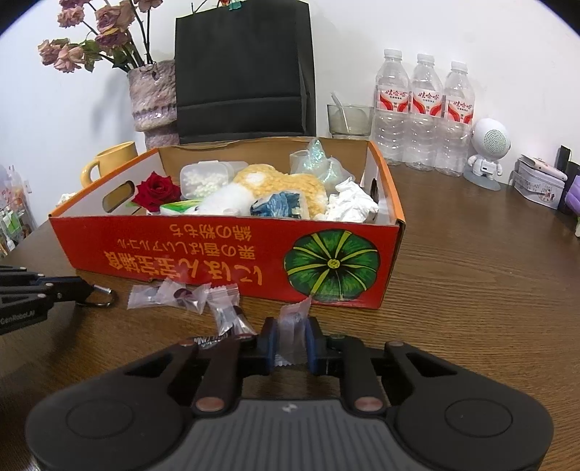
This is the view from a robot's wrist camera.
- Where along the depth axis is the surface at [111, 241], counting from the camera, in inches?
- Approx. 7.5 inches
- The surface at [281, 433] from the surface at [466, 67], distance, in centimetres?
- Approx. 56.0 centimetres
